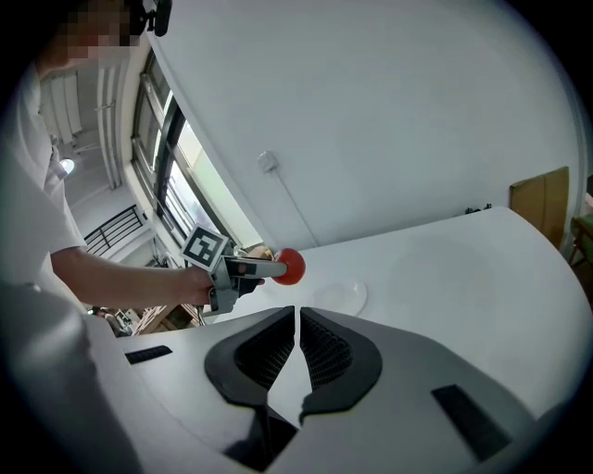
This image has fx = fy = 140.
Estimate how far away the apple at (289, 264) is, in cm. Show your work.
True size ≈ 7.4 cm
Edges: (287, 284), (292, 249)
Size in pixels = √((292 − 287)² + (284 − 249)²) = 35 px
Distance = focal length × true size / size in pixels = 140 × 7.4 / 35 = 29.6 cm
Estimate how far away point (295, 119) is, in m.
0.485
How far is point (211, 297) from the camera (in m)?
0.219
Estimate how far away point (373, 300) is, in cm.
28.9
